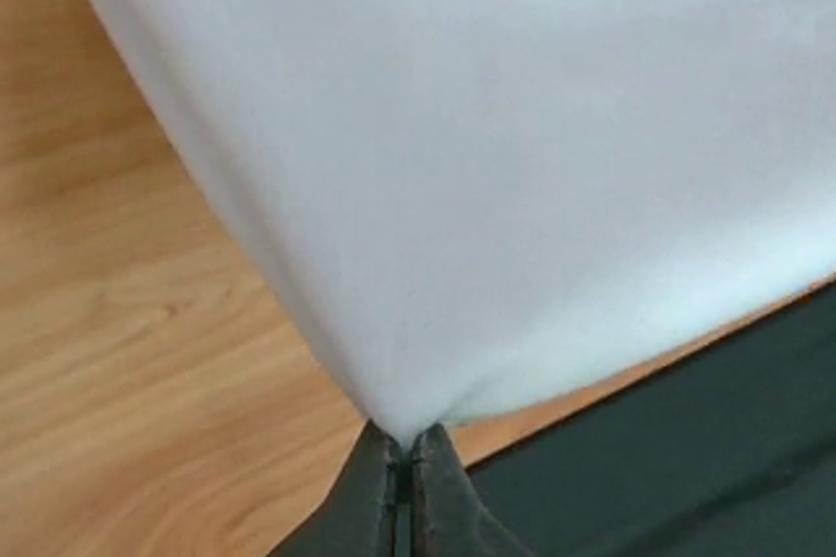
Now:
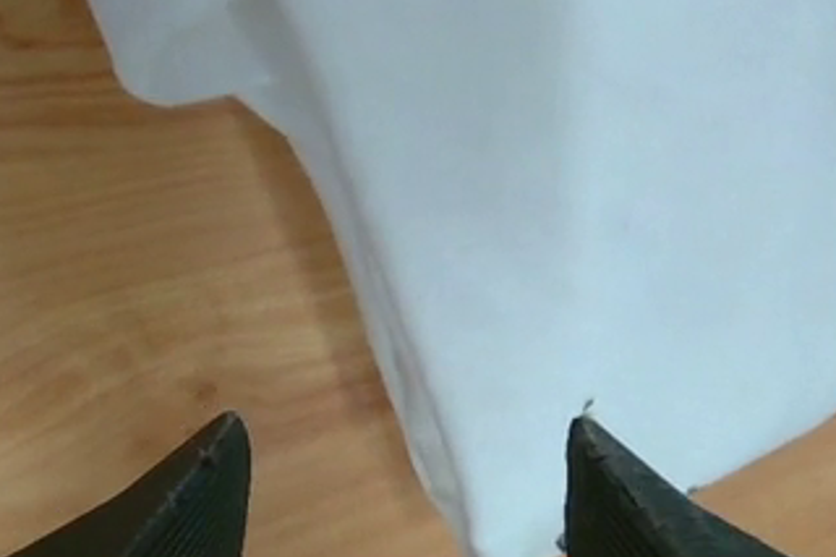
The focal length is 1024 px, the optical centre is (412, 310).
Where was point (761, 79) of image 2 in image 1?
out of view
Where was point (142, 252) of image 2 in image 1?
out of view
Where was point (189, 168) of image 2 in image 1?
out of view
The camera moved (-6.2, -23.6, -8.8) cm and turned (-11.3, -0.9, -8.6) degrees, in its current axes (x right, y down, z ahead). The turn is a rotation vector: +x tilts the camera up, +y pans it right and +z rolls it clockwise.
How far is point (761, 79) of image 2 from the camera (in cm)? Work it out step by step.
Same point in image 1: out of view, so can't triangulate
Depth ≈ 19.1 cm
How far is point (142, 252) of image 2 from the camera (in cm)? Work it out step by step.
Same point in image 1: out of view, so can't triangulate
Depth ≈ 21.2 cm
